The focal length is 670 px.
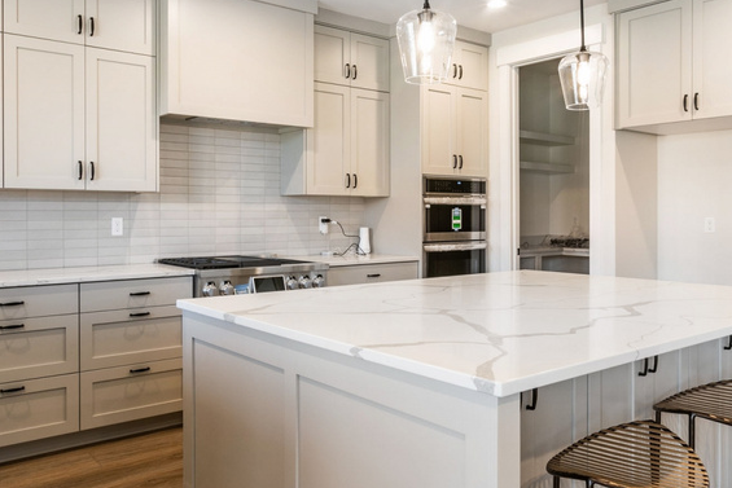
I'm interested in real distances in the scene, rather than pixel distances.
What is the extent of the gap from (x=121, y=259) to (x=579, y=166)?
3.83 m

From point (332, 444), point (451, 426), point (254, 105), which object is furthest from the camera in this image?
point (254, 105)

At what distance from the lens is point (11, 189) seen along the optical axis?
3443 millimetres

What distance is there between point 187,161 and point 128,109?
0.56m

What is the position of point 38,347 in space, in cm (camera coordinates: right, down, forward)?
(-151, 48, 307)

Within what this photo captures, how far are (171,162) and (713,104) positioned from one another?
10.2 ft

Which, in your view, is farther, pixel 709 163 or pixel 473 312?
pixel 709 163

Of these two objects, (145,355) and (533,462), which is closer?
(533,462)

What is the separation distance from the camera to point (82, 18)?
3.42 meters

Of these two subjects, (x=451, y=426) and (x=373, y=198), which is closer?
(x=451, y=426)

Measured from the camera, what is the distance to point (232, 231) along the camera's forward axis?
4.28 m

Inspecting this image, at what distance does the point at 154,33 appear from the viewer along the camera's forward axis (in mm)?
3668

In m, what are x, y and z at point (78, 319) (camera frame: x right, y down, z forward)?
(-1.37, 0.36, 3.17)

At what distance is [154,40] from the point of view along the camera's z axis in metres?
3.67

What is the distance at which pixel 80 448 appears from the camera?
10.8 feet

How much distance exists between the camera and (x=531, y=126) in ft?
19.0

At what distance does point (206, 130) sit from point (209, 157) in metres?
0.17

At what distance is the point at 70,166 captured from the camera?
11.1ft

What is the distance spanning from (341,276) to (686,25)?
247cm

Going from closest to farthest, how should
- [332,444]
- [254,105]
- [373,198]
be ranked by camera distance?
[332,444] → [254,105] → [373,198]

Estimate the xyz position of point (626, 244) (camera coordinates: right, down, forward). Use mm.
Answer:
(1662, -2, 4352)

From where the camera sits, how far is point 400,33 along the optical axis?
2125 millimetres

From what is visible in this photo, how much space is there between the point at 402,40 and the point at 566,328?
1020mm
